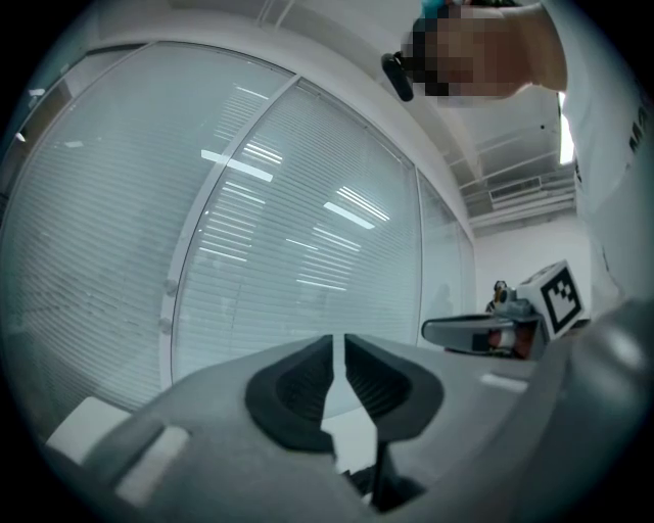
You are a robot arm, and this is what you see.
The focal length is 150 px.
[INFO] the spot at pixel [243, 177] depth from viewpoint (centimeters): 42.6
[INFO] range the spot at pixel [243, 177] to the spot at pixel [341, 316] (centimeters): 60.3
[INFO] the spot at pixel [366, 329] observed depth (centimeters): 63.9
[INFO] the spot at pixel [445, 272] compared to the spot at pixel [398, 252], nearer: spot at pixel [398, 252]
